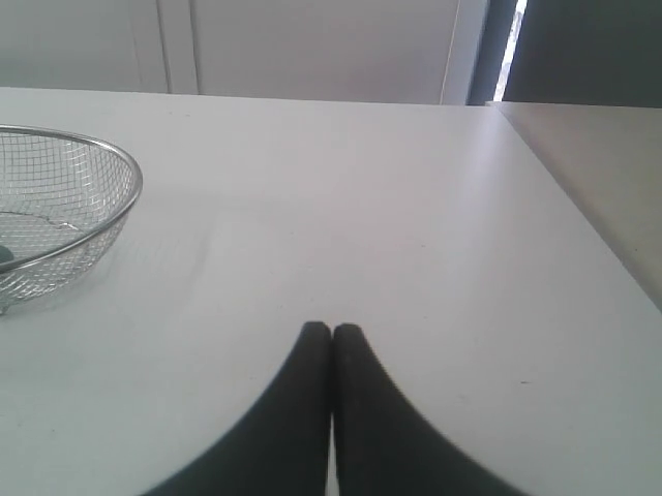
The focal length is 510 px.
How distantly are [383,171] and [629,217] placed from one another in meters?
0.264

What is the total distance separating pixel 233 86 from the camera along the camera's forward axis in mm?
1125

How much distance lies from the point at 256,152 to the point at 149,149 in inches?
4.77

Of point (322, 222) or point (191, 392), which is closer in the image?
point (191, 392)

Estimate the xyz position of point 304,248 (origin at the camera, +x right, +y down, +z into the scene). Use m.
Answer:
(-0.023, 0.018, 0.452)

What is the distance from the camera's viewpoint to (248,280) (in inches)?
16.17

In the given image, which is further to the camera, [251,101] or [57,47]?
[57,47]

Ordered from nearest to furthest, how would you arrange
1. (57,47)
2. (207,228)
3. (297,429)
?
(297,429), (207,228), (57,47)

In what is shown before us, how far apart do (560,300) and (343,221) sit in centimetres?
20.0

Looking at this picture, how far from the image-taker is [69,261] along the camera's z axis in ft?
1.120

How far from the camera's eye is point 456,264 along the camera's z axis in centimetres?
44.9

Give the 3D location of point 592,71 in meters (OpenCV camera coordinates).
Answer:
(0.463, -0.276, 0.909)

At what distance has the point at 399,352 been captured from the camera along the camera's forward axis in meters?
0.357

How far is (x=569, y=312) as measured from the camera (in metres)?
0.407

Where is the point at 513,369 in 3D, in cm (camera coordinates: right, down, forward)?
(12.6, 9.7, 35.3)

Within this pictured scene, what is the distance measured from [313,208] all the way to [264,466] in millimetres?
446

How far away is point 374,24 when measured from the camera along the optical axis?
1.060m

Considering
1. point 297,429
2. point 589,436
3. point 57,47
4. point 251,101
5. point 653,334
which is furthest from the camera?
point 57,47

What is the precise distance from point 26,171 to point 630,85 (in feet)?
2.963

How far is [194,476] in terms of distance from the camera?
0.207ft

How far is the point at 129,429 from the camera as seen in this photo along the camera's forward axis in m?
0.294

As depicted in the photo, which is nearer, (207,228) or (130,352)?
(130,352)

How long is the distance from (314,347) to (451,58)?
1117mm
